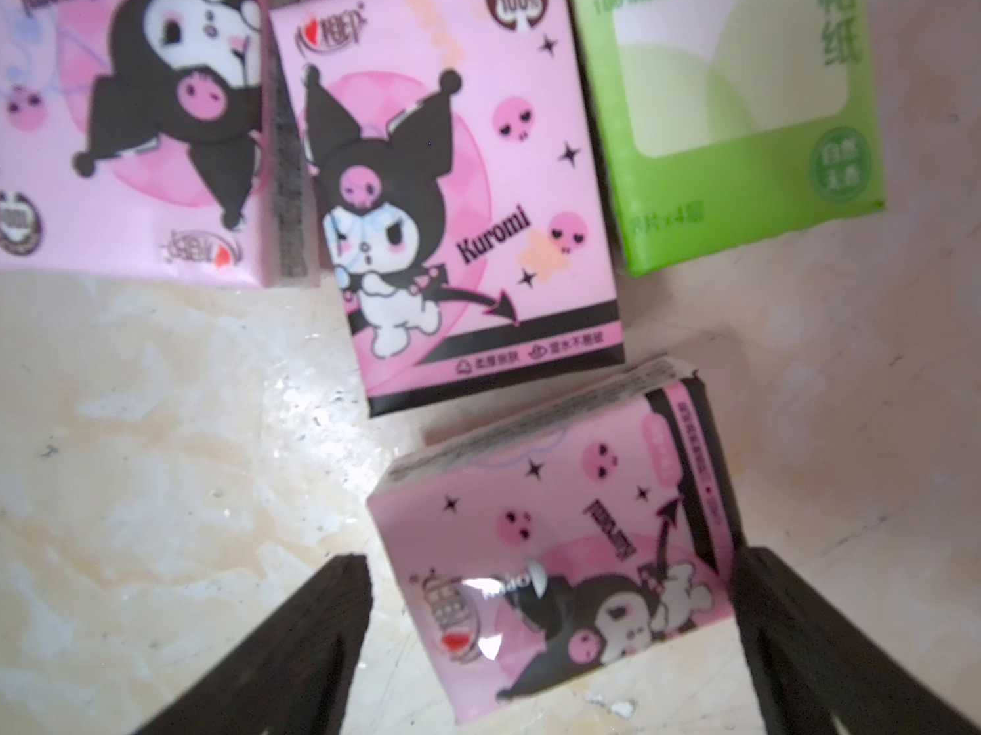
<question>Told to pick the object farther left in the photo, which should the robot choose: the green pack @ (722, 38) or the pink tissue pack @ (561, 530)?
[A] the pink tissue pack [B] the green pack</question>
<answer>A</answer>
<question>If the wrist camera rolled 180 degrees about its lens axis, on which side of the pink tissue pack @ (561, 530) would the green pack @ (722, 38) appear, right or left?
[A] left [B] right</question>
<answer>A</answer>
